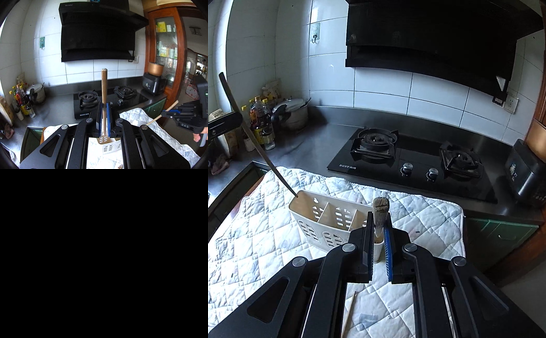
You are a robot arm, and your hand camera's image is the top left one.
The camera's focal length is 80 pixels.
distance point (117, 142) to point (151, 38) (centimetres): 136.1
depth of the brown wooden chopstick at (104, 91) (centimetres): 11.0
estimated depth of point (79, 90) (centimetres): 93.7
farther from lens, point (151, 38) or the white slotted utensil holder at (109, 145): point (151, 38)
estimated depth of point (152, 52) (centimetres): 101.7
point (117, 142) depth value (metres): 0.235
